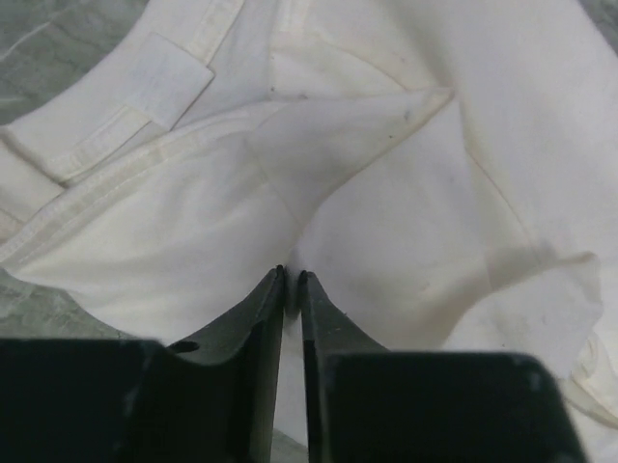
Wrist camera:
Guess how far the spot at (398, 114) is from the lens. 15.7 centimetres.
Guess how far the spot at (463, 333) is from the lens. 18.2 centimetres.
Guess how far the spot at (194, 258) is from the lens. 16.7 centimetres.
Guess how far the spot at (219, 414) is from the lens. 7.0 centimetres.
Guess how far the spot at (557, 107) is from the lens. 17.4 centimetres.
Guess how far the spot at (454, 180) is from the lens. 16.7 centimetres.
